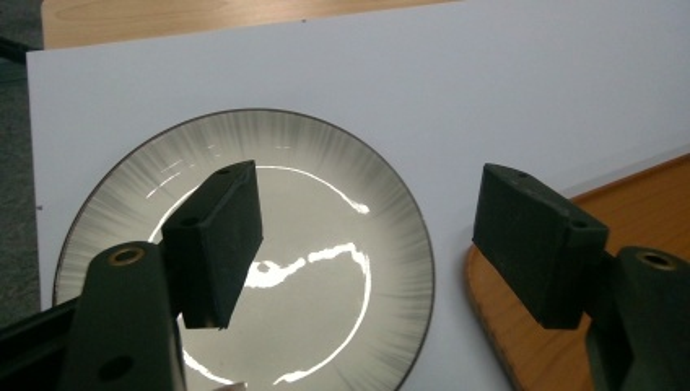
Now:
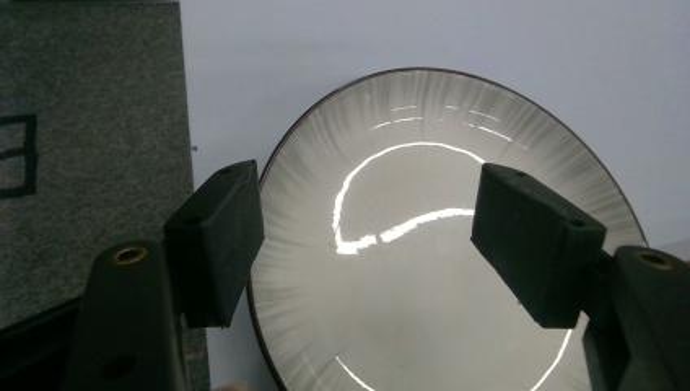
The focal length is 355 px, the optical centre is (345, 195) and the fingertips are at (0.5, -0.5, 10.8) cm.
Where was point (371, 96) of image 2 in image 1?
[185, 140]
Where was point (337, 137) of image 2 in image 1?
[159, 178]
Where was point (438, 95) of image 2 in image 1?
[250, 128]
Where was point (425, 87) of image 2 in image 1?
[236, 124]
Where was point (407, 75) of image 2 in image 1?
[214, 119]
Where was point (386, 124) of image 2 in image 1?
[207, 161]
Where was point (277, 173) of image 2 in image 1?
[90, 217]
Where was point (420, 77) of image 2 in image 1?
[227, 118]
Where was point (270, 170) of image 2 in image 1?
[82, 215]
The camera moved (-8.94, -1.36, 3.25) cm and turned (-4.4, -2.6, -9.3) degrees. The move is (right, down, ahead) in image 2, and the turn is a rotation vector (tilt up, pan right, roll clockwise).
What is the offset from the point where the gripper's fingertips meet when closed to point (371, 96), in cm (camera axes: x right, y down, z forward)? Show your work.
In image 1: (185, 140)
Lens distortion: small
Without the rotation = (185, 140) rotated by (4.4, 2.6, 9.3) degrees = (214, 89)
Parallax in x = 214 − 371 = -157 px
Pixels from centre = 214 − 345 = -131 px
Depth = (focal length × move right − pixels from centre × move ahead) / parallax = (355 × (-8.94) − (-131) × 3.25) / (-157) = (-3173.7 − (-425.75)) / (-157) = -2747.95 / (-157) = 17.5 cm
Right of the camera = (x − centre x) × depth / focal length = (371 − 345) × 17.5 / 355 = 1.3 cm
Down from the camera = (y − centre y) × depth / focal length = (96 − 195) × 17.5 / 355 = -4.9 cm
Offset = (right, down, depth) − fingertips = (1.3, -4.9, 17.5) − (0.5, -0.5, 10.8) = (0.8, -4.4, 6.7) cm
Between the fingers? no
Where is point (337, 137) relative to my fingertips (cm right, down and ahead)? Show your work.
In image 1: (159, 178)
Lens distortion: small
Without the rotation = (159, 178) rotated by (4.4, 2.6, 9.3) degrees = (185, 123)
Parallax in x = 185 − 337 = -152 px
Pixels from centre = 185 − 345 = -160 px
Depth = (focal length × move right − pixels from centre × move ahead) / parallax = (355 × (-8.94) − (-160) × 3.25) / (-152) = (-3173.7 − (-520)) / (-152) = -2653.7 / (-152) = 17.5 cm
Right of the camera = (x − centre x) × depth / focal length = (337 − 345) × 17.5 / 355 = -0.4 cm
Down from the camera = (y − centre y) × depth / focal length = (137 − 195) × 17.5 / 355 = -2.9 cm
Offset = (right, down, depth) − fingertips = (-0.4, -2.9, 17.5) − (0.5, -0.5, 10.8) = (-0.9, -2.4, 6.7) cm
Between the fingers? no
